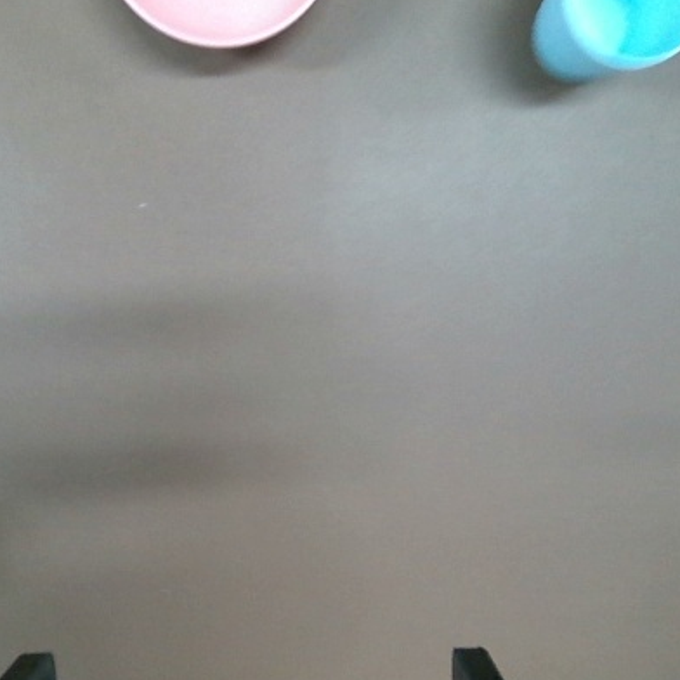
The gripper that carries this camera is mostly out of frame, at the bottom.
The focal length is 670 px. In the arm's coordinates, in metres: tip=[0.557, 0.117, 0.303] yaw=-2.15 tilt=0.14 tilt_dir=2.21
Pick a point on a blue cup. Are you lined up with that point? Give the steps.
Blue cup: pixel (573, 51)
Where the gripper would land: (303, 392)
Gap right in the image ≈ 0.148 m
Gap up in the image ≈ 0.197 m
Image right, in the arm's axes = (cos(yaw), sin(yaw)) = (cos(-2.15), sin(-2.15)) = (-0.547, -0.837)
Image up, in the arm's axes = (-sin(yaw), cos(yaw)) = (0.837, -0.547)
Move = gap right × image right + gap up × image up = 0.148 × (-0.547, -0.837) + 0.197 × (0.837, -0.547) = (0.084, -0.232) m
New position = tip + move = (0.557, 0.117) + (0.084, -0.232) = (0.641, -0.115) m
Distance to move = √(0.084² + (-0.232)²) = 0.247 m
Lined up (within 0.02 m)? 0.247 ≥ 0.02, so no
